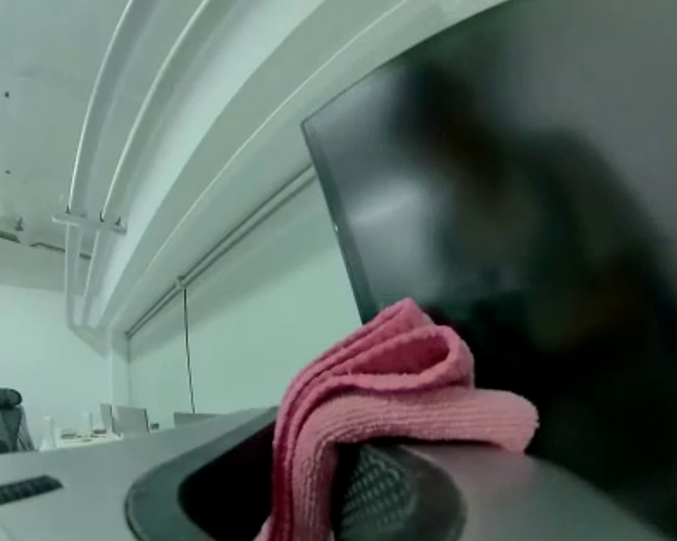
In this picture, how far from the camera is the pink cloth at x=381, y=397 in cm? Leave out the unit.
7

Is the spot at pixel x=340, y=150 nearer to the camera than the spot at pixel x=183, y=397, or the other way round?
spot at pixel x=340, y=150

i need the depth for the spot at pixel x=476, y=281
(in cm) Leave out the unit.
11

Give me the range from the camera to the spot at pixel x=347, y=188. (in cm) Leave out the unit.
13

Does the gap between the lens and the spot at pixel x=278, y=61 exceed 200 cm?
No

Roughly how far is the spot at pixel x=347, y=188 from the spot at pixel x=476, y=281 in the actual scene in cm? Leave out the unit.
7

